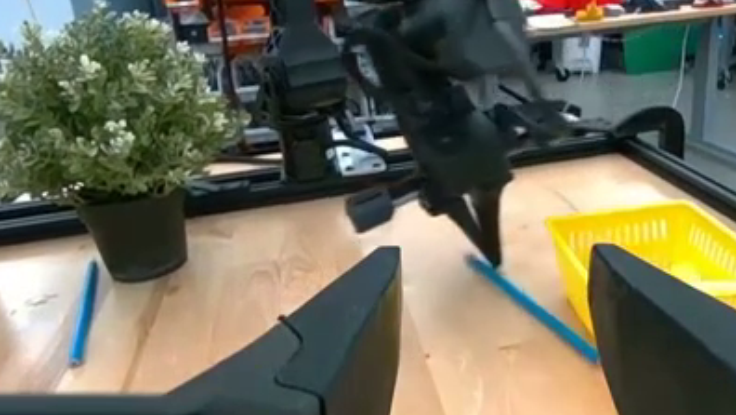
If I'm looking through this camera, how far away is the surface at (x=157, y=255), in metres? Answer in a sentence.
Measured from the camera, the surface at (x=157, y=255) is 0.532 m away.
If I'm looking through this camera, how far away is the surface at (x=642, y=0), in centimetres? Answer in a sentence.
Along the camera's viewing axis, the surface at (x=642, y=0) is 245.9 cm out.
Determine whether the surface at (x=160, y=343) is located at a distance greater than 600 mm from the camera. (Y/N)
N
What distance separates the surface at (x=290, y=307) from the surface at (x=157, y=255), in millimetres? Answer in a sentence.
The surface at (x=157, y=255) lies at a distance from the surface at (x=290, y=307) of about 139 mm.
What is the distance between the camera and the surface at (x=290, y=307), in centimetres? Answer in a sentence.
The surface at (x=290, y=307) is at a depth of 47.1 cm.
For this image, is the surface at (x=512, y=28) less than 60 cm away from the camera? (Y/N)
Y
